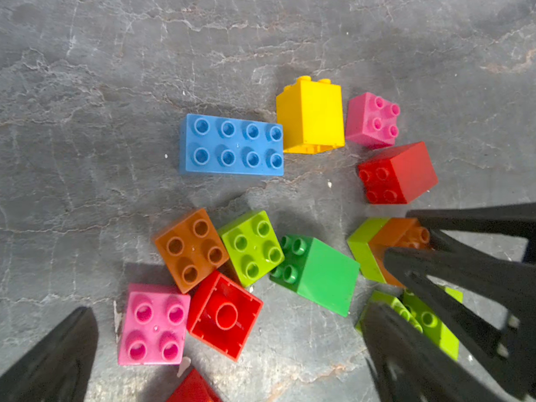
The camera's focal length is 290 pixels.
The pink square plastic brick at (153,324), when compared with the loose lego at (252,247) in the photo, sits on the left.
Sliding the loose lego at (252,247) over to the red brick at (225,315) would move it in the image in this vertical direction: down.
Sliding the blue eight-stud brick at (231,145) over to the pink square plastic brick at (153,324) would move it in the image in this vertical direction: down.
